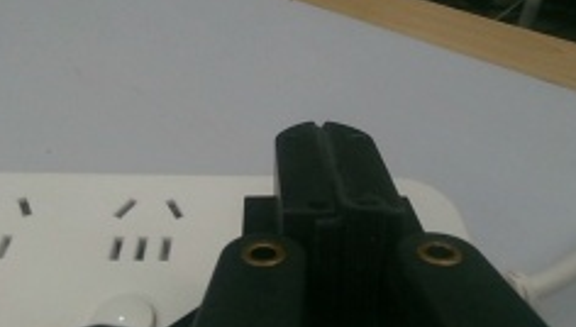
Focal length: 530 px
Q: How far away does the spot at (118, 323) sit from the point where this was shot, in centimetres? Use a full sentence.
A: Relative to the camera, the spot at (118, 323) sits at a depth of 12.2cm.
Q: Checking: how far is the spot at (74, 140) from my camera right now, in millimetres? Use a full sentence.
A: Along the camera's viewing axis, the spot at (74, 140) is 218mm out.
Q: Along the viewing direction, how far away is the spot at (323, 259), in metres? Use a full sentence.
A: Seen from the camera, the spot at (323, 259) lies at a depth of 0.077m.
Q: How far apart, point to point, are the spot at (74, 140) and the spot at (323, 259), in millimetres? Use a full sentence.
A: The vector from the spot at (74, 140) to the spot at (323, 259) has a length of 170mm.
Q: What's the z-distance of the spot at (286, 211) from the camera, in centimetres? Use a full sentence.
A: The distance between the lens and the spot at (286, 211) is 7.7cm.
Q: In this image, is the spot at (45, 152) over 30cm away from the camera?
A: no
